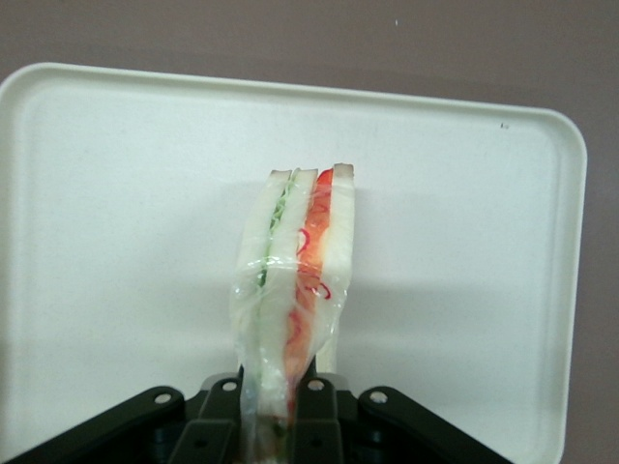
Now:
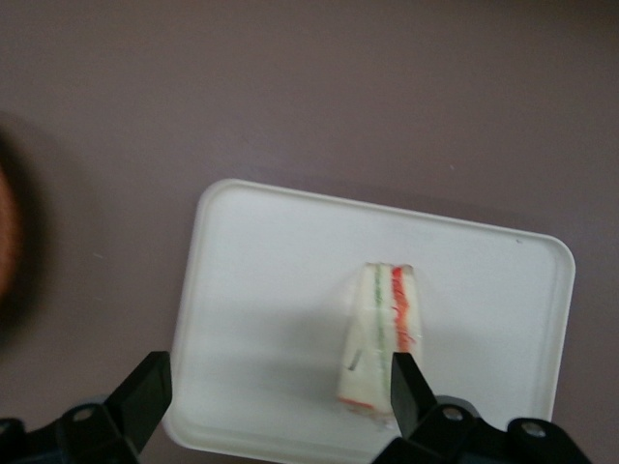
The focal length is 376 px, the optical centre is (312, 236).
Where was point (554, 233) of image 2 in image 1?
[554, 106]
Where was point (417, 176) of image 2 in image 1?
[345, 36]
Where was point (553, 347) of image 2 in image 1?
[563, 273]
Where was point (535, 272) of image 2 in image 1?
[530, 167]
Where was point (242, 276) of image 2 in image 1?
[85, 220]
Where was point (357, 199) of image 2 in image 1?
[255, 80]
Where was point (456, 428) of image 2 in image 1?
on the gripper
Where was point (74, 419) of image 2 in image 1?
on the gripper
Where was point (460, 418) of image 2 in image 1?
on the gripper
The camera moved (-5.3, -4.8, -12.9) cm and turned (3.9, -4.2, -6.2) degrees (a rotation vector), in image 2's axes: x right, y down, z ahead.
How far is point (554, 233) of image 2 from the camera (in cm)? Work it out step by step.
In image 1: (554, 106)
Lens distortion: small
Without the rotation = (554, 106) rotated by (-3.9, 4.2, 6.2) degrees = (602, 157)
Shift in y = 157 - 233 = -76 px
Pixels from centre = 157 - 236 = -79 px
Depth = (focal length * move down - pixels from centre * move ahead) / shift = (376 * (-4.8) - (-79) * (-12.9)) / (-76) = (-1804.8 - 1019.1) / (-76) = -2823.9 / (-76) = 37.2 cm
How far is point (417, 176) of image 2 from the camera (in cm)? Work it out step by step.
In image 1: (345, 36)
Lens distortion: small
Without the rotation = (345, 36) rotated by (-3.9, 4.2, 6.2) degrees = (391, 72)
Shift in y = 72 - 176 = -104 px
Pixels from centre = 72 - 236 = -164 px
Depth = (focal length * move down - pixels from centre * move ahead) / shift = (376 * (-4.8) - (-164) * (-12.9)) / (-104) = (-1804.8 - 2115.6) / (-104) = -3920.4 / (-104) = 37.7 cm
